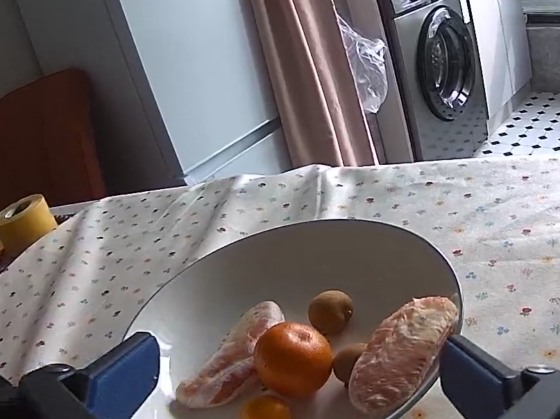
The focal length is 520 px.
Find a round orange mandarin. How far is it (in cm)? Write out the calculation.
Pixel: (293, 359)
Edges: (254, 350), (332, 369)
Apparent size = sqrt((332 - 254)^2 + (369 - 350)^2) = 80 px
Physical size ≈ 4.4 cm
Distance = focal length * physical size / apparent size = 520 * 4.4 / 80 = 28.6 cm
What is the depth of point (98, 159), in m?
1.128
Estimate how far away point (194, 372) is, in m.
0.314
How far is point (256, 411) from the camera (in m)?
0.254
